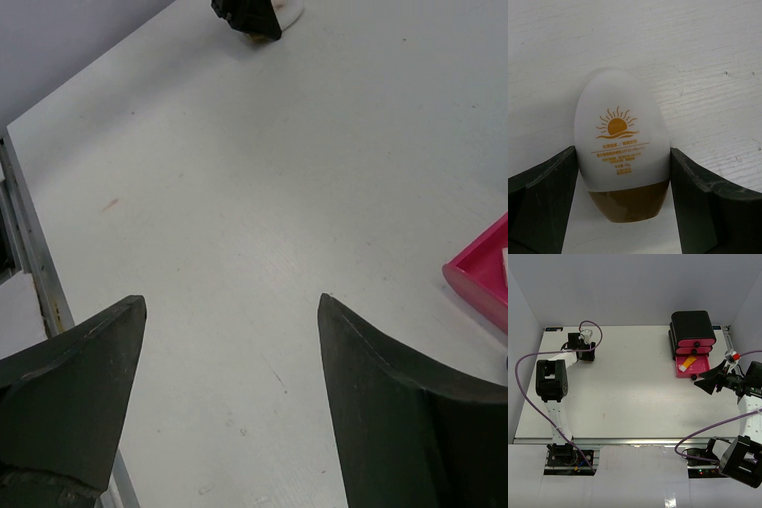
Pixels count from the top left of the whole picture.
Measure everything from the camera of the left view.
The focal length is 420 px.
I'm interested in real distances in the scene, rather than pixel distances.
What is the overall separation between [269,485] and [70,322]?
0.962 feet

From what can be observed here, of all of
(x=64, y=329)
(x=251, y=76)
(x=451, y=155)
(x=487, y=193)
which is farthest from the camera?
(x=251, y=76)

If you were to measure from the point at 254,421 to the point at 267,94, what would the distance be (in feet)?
1.380

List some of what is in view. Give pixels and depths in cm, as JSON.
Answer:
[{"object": "pulled-out pink drawer", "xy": [502, 301], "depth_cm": 28.1}]

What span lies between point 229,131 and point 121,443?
0.392 meters

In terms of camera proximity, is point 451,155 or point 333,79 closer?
point 451,155

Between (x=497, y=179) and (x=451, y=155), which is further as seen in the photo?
(x=451, y=155)

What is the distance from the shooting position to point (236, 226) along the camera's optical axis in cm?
46.1

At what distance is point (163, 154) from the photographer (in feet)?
1.894

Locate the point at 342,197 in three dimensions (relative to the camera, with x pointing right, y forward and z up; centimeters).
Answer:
(9.1, 43.1, 5.9)

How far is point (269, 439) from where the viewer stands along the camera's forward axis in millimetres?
330

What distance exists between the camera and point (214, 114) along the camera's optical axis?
1.917 ft

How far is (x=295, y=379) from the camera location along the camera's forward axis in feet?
1.143

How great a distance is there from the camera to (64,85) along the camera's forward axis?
31.93 inches

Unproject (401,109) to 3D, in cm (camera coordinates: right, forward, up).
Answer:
(16.5, 46.6, 16.2)

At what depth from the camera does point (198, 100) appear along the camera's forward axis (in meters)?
0.617

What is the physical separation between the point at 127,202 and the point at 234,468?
1.185ft

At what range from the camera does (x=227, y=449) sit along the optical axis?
0.337 m
